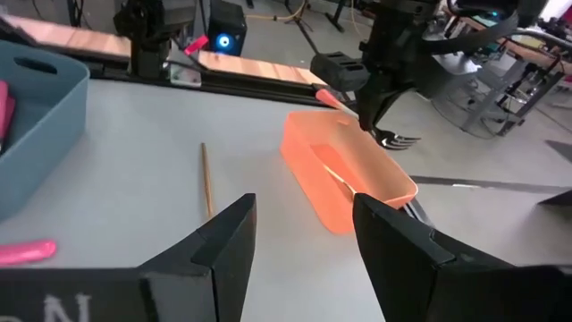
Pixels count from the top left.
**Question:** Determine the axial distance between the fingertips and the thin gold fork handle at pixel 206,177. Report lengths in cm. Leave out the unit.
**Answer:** 24.6

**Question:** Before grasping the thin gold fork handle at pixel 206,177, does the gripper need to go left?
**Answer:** Yes

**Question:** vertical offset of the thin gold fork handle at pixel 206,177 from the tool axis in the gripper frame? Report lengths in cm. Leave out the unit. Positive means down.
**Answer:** 10.0

